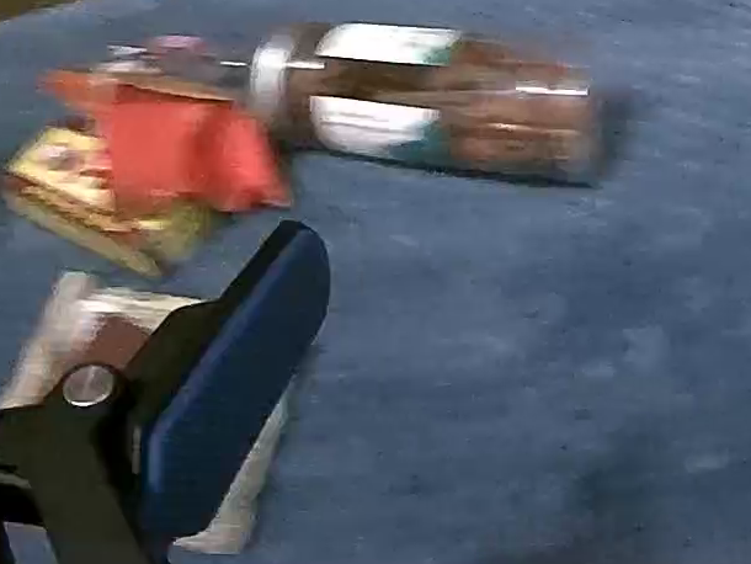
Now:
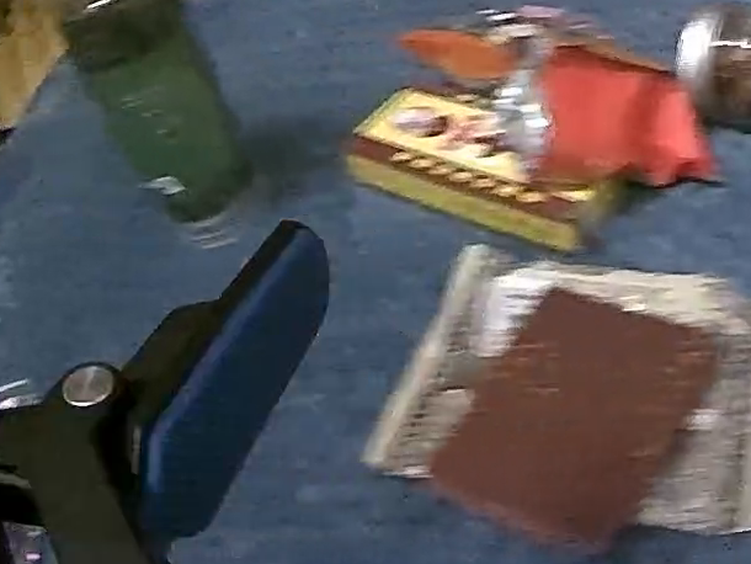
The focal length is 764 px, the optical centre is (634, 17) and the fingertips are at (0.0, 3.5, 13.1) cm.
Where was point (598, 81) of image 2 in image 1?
[159, 115]
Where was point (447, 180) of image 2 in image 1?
[64, 211]
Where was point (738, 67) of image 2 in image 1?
[303, 90]
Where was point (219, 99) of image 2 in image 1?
out of view
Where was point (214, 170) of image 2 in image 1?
out of view
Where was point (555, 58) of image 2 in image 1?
[119, 96]
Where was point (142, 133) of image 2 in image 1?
out of view
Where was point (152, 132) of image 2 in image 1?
out of view
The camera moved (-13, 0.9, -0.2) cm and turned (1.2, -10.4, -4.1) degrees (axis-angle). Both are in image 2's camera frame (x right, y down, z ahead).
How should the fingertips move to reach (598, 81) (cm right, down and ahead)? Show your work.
Same point in image 1: (159, 115)
Lens distortion: too large to triangulate
Depth ≈ 29.3 cm
Right of the camera = (x − centre x) × depth ÷ focal length = (598 − 634) × 29.3 ÷ 764 = -1.4 cm
Down from the camera = (y − centre y) × depth ÷ focal length = (81 − 17) × 29.3 ÷ 764 = 2.5 cm
From the fingertips = (right, down, depth) − fingertips = (-1.4, 2.5, 29.3) − (0.0, 3.5, 13.1) = (-1.4, -1.0, 16.2) cm
Would the fingertips close on that exact spot? no
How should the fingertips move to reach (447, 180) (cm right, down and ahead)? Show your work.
Same point in image 1: (64, 211)
Lens distortion: too large to triangulate
Depth ≈ 30.1 cm
Right of the camera ≈ -7.7 cm
Down from the camera ≈ 6.7 cm
From the fingertips = (right, down, depth) − fingertips = (-7.7, 6.7, 30.1) − (0.0, 3.5, 13.1) = (-7.7, 3.2, 17.0) cm
Would the fingertips close on that exact spot? no
